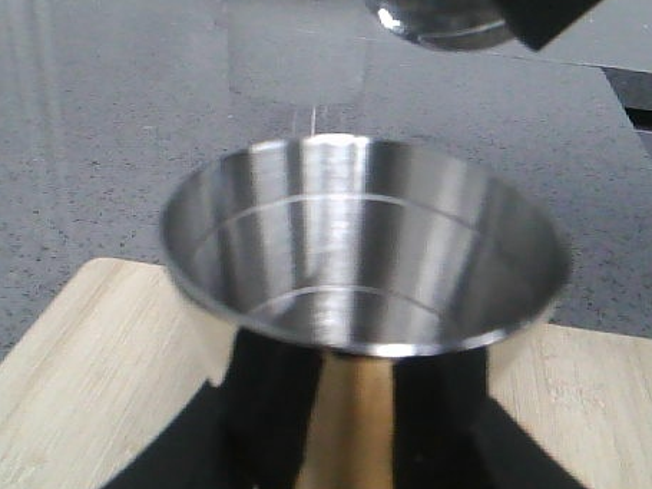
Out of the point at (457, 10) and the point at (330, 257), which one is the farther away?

the point at (457, 10)

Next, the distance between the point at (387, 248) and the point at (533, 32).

approximately 4.3 centimeters

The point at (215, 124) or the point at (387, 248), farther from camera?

the point at (215, 124)

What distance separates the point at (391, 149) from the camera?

approximately 10.1 centimeters

